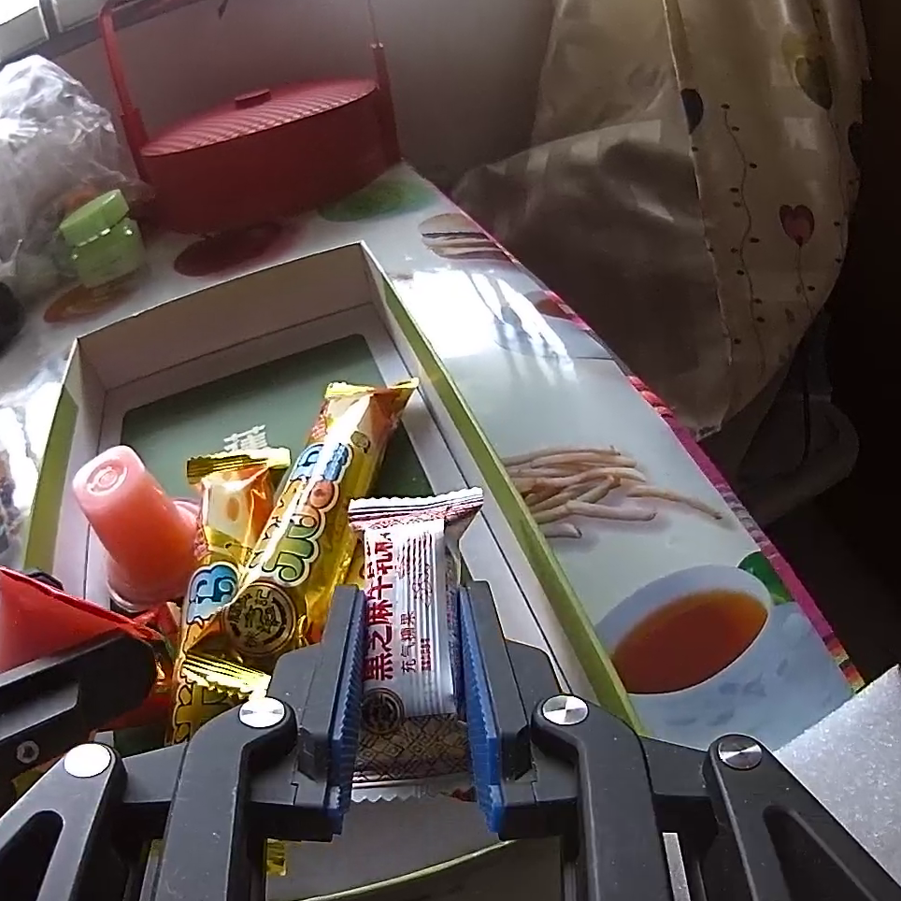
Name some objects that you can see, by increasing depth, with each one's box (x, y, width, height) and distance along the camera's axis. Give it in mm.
1. yellow snack wrapper: [171, 654, 98, 89], 118 mm
2. yellow snack wrapper: [226, 379, 192, 289], 144 mm
3. yellow snack wrapper: [171, 449, 119, 293], 168 mm
4. green plastic container: [60, 190, 84, 98], 344 mm

